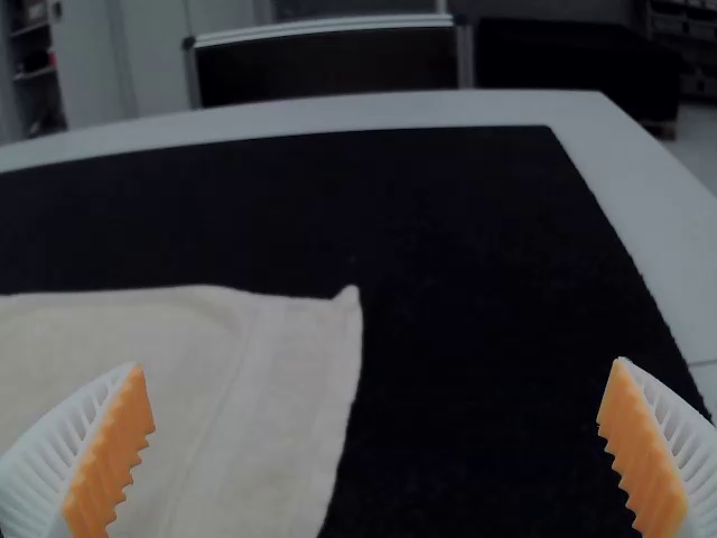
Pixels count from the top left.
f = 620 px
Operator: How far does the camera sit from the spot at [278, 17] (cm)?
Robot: 342.7
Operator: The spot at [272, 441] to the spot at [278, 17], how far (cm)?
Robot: 354.0
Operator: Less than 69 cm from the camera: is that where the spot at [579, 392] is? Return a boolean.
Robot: True
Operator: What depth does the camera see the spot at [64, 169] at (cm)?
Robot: 85.4
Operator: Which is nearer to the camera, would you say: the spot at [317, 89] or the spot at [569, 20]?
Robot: spot at [317, 89]
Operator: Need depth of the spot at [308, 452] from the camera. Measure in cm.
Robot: 35.0
